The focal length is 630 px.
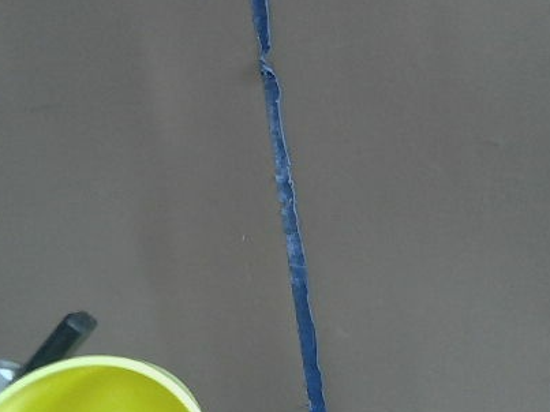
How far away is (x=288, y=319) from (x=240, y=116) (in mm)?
121

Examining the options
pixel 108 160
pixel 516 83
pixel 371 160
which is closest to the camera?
pixel 516 83

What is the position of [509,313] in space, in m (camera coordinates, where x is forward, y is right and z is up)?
(0.343, 0.122, -0.056)

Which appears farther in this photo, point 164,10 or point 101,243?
point 101,243

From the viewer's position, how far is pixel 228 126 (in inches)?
13.64

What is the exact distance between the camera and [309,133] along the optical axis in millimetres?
338

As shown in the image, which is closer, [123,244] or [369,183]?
[369,183]

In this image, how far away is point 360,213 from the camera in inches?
13.56

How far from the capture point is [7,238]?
1.308 ft

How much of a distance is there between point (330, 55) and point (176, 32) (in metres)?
0.085

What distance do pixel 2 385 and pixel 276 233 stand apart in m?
0.172

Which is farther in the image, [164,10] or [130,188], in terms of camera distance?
[130,188]

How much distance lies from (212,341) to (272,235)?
0.081m

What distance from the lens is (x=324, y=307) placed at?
36.4 centimetres

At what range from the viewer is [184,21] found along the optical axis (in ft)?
1.100

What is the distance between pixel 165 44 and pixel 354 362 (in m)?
0.209

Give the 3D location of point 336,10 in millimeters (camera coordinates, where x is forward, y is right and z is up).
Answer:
(318, 31, 98)

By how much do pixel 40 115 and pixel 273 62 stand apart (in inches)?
5.79

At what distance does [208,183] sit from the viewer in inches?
14.11

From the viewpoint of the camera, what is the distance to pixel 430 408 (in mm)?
367

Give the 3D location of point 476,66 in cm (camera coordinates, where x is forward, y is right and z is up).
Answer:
(31.2, 9.7, 6.8)

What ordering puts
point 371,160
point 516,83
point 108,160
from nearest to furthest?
point 516,83 < point 371,160 < point 108,160

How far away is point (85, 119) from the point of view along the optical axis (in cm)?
36.4
